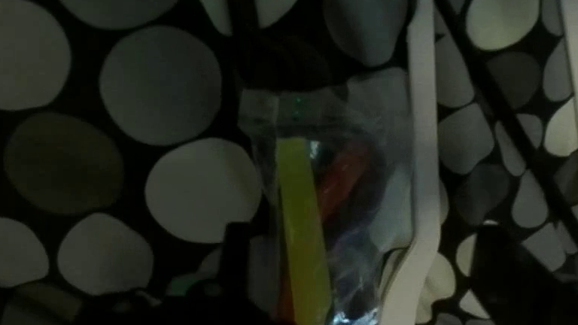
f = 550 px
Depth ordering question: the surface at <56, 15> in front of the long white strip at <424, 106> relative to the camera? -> Yep
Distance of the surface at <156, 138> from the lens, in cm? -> Around 20.3 cm
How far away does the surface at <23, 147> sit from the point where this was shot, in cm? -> Around 19.7 cm
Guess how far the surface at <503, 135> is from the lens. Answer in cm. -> Around 24.7 cm
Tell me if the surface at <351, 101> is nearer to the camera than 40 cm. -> Yep
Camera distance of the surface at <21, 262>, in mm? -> Around 214 mm
